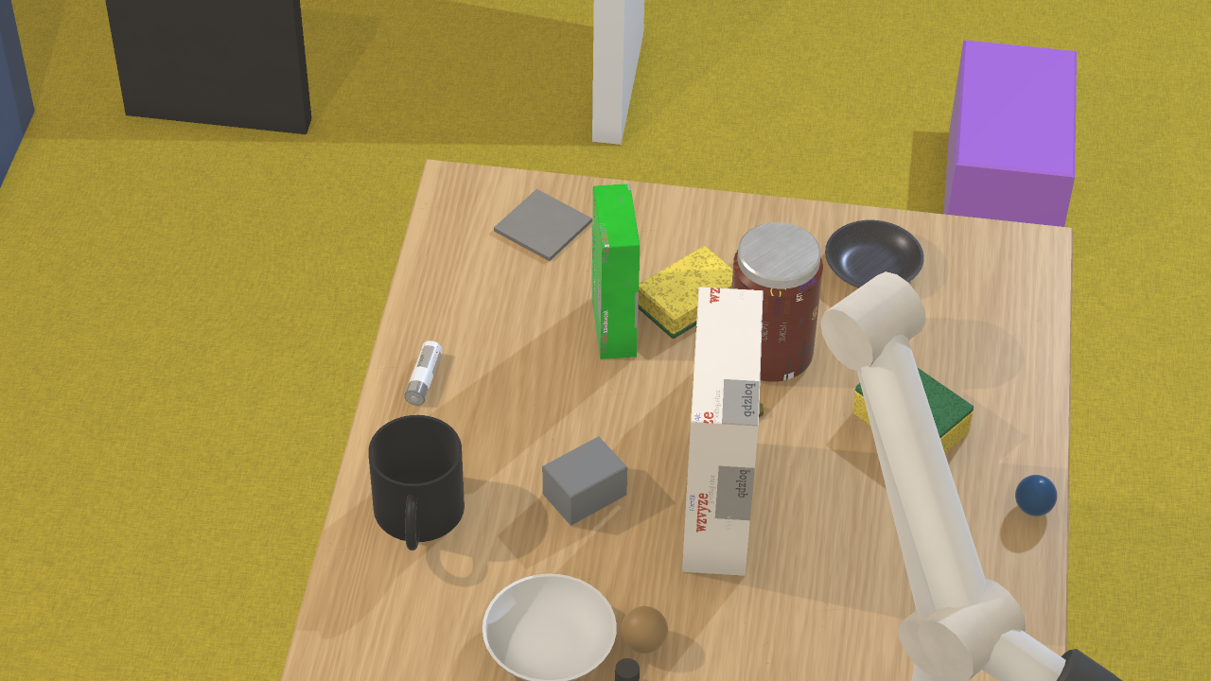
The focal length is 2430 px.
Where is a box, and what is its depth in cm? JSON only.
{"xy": [615, 270], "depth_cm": 237.3}
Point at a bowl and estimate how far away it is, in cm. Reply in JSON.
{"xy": [549, 628], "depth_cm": 223.3}
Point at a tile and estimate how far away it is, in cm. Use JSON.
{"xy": [542, 224], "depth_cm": 258.9}
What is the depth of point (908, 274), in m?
2.54
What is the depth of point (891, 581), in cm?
228.0
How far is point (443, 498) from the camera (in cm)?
227.1
